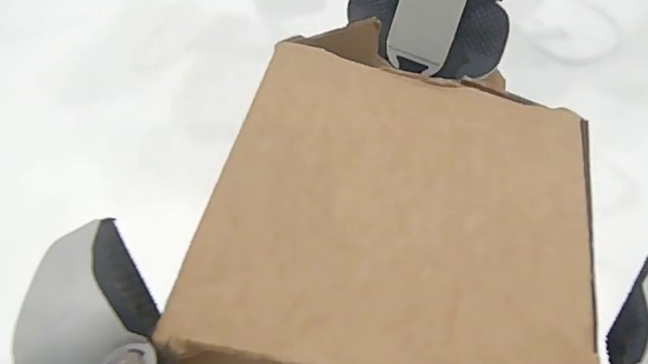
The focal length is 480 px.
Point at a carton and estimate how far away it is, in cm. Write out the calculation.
Position in the image: (396, 262)
Endpoints: (215, 183), (596, 345)
Apparent span = √((596 - 215)² + (345 - 183)²) = 414 px
Physical span ≈ 8.2 cm
Distance = focal length × physical span / apparent span = 480 × 8.2 / 414 = 9.5 cm
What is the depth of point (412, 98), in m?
0.114
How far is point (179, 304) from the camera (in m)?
0.086
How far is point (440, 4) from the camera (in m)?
0.152
